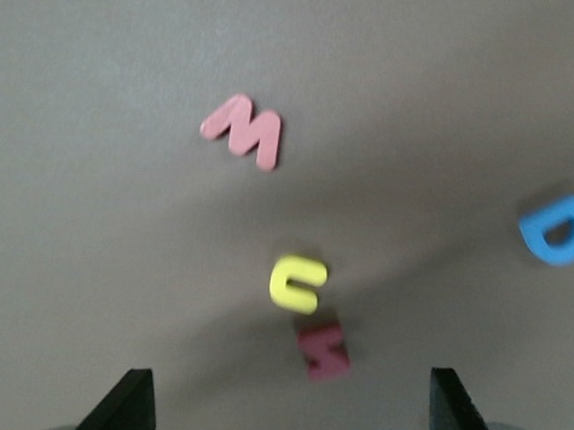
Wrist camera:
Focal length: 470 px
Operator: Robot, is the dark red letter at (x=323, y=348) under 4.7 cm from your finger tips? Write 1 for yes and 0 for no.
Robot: 0
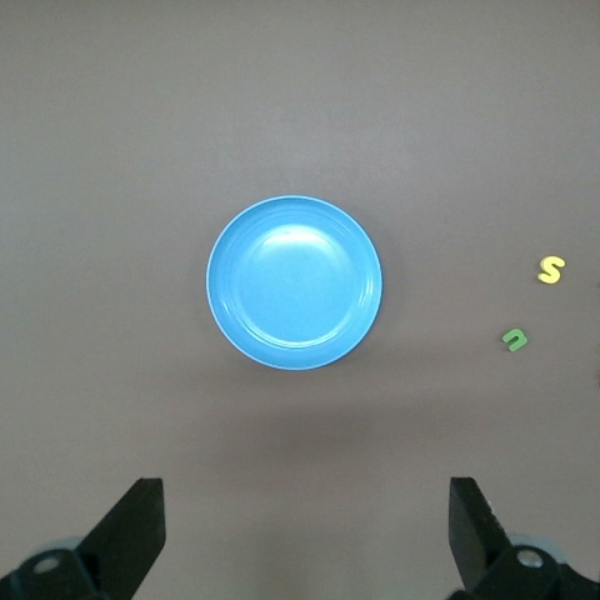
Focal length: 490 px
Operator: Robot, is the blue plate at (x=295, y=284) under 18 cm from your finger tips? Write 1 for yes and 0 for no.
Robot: 0
